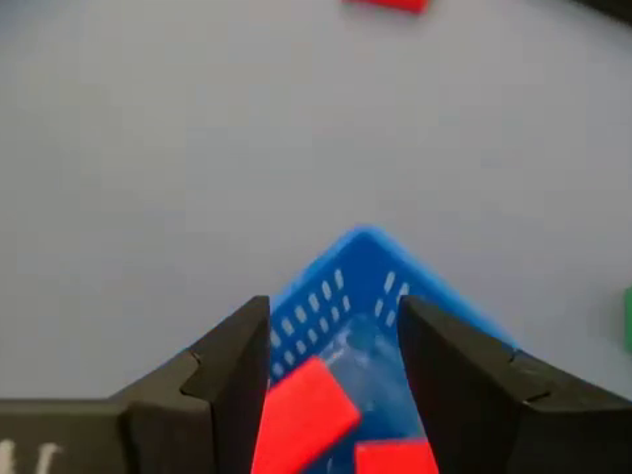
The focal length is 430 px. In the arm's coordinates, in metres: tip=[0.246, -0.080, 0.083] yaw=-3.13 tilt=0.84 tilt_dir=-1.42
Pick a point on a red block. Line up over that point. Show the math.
Red block: at (310, 412)
Spot straight below the gripper: (347, 370)
Offset right in the image ~ -0.013 m
Offset up in the image ~ -0.020 m
Image right, in the arm's axes = (cos(yaw), sin(yaw)) = (cos(-3.13), sin(-3.13)) = (-1.000, -0.012)
Image up, in the arm's axes = (-sin(yaw), cos(yaw)) = (0.012, -1.000)
Move = offset right * image right + offset up * image up = -0.013 * (-1.000, -0.012) + (-0.020) * (0.012, -1.000) = (0.013, 0.020) m
New position = tip + move = (0.246, -0.080) + (0.013, 0.020) = (0.259, -0.060) m
Distance to move = sqrt(0.013**2 + 0.020**2) = 0.024 m
Lined up to begin with (within 0.02 m)? 0.024 >= 0.02, so no
